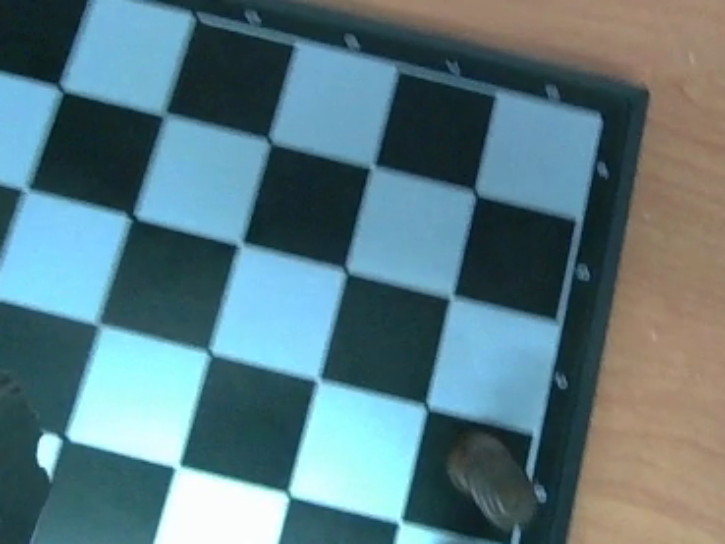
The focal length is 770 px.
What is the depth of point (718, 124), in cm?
25.6
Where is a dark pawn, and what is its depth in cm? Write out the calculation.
Location: (486, 470)
Opposite edges: (474, 500), (513, 461)
Span in the image = √((513 − 474)² + (500 − 461)²) = 55 px
Actual span ≈ 1.4 cm
Distance from the camera = focal length × actual span ÷ span in the image = 770 × 1.4 ÷ 55 = 19.6 cm
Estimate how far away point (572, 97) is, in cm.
23.8
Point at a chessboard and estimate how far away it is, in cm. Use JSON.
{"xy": [276, 244], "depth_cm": 22.4}
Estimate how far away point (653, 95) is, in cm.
25.7
